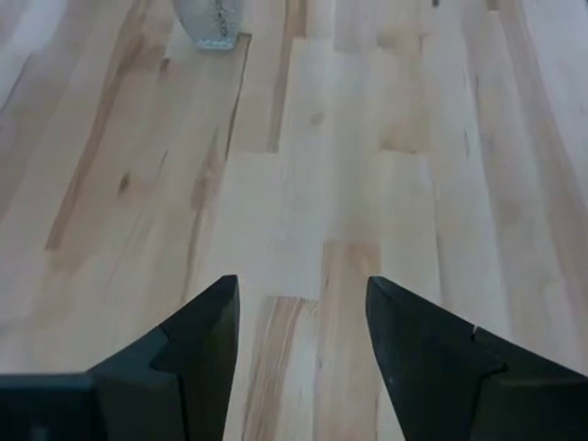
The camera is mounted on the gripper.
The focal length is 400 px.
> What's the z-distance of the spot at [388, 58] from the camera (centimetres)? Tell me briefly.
The range from the camera to the spot at [388, 58] is 40.9 cm.
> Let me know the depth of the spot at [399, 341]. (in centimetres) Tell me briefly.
The distance between the lens and the spot at [399, 341] is 8.6 cm.
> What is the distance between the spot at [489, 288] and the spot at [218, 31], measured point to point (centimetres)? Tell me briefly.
The spot at [489, 288] and the spot at [218, 31] sit about 33.8 cm from each other.
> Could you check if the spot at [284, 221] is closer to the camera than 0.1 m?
No
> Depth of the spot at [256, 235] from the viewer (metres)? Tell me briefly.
The spot at [256, 235] has a depth from the camera of 0.315 m.
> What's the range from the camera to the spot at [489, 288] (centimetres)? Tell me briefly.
In camera coordinates, the spot at [489, 288] has a depth of 30.1 cm.
